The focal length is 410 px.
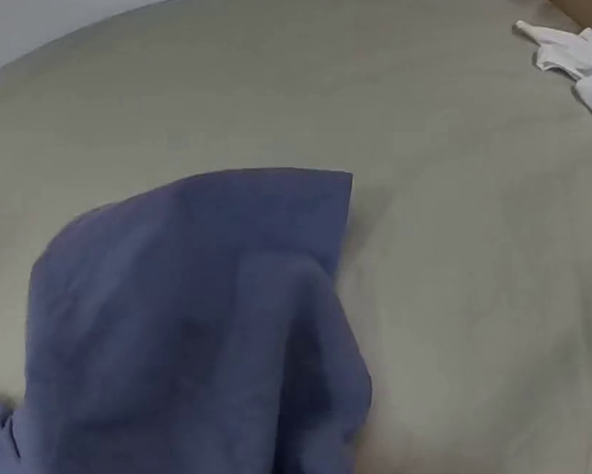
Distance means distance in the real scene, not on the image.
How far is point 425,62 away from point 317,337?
267 millimetres

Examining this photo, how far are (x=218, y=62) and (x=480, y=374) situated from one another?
335 mm

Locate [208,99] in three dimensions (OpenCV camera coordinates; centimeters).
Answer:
(-6.5, -9.9, 29.3)

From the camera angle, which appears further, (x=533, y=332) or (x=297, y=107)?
(x=297, y=107)

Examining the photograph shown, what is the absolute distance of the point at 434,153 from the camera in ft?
0.682

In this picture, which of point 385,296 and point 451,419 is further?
point 385,296

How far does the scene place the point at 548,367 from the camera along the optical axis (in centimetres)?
11.4

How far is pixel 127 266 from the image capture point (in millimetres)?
139

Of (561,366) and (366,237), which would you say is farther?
(366,237)

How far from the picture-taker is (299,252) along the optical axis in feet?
0.477

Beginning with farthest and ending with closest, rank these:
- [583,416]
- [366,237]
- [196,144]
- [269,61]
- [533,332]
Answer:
[269,61] → [196,144] → [366,237] → [533,332] → [583,416]

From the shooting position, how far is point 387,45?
34.0cm

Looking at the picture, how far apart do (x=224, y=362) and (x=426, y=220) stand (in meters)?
0.103

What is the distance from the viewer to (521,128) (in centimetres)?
22.5

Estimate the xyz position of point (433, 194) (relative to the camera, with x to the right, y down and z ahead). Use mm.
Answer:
(61, -21, 184)

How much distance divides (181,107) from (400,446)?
0.269 m

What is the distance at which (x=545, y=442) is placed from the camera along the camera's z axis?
96mm

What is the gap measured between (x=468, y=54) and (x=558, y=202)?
20.5 cm

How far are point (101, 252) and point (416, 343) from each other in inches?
4.57

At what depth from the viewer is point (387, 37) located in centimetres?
35.8

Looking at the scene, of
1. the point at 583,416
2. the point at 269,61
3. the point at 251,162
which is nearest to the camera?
the point at 583,416

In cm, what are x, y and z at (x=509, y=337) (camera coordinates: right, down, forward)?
(7.3, 3.2, 12.5)

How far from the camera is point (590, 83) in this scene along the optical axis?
26.1 centimetres
